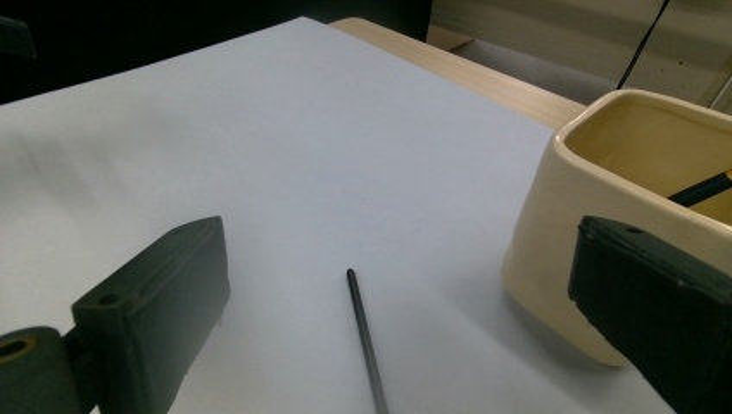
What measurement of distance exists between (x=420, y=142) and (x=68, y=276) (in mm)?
291

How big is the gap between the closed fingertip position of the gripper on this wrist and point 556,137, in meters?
0.097

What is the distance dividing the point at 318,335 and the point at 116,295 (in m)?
0.168

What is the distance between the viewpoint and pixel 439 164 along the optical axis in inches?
12.70

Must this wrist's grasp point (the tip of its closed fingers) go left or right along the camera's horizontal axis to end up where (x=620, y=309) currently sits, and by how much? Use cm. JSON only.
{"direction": "right", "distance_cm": 3.9}

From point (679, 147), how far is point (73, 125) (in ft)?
1.657

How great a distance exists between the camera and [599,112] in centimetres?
18.1

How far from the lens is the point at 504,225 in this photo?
0.272 metres

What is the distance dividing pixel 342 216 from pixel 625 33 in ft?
4.306

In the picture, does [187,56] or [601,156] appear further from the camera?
[187,56]

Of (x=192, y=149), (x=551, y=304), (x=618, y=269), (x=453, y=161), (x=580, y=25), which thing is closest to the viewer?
(x=618, y=269)

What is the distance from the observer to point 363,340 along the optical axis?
21.2cm

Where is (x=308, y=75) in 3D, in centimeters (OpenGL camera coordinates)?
(-6.8, 15.9, -45.0)

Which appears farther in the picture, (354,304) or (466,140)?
(466,140)

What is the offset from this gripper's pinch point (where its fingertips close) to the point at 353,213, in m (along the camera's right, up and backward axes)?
(-0.018, 0.003, -0.174)

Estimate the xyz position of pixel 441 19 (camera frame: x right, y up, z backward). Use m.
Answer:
(0.332, 0.812, -1.617)

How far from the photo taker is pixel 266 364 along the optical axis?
20.6 cm

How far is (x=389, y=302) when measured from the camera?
0.757 feet

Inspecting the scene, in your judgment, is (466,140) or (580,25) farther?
(580,25)

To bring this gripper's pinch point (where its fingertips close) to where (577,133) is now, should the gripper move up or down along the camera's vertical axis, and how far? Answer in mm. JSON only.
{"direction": "up", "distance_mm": 43}

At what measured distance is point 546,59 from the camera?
53.97 inches

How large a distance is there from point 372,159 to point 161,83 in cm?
29.6

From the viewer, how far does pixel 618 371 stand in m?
0.196

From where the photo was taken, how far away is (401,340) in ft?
0.700

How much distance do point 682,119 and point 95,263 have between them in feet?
1.179

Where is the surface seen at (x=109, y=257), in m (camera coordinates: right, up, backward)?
(-0.180, -0.036, -0.262)

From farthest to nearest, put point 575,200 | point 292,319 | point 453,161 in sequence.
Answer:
point 453,161
point 292,319
point 575,200
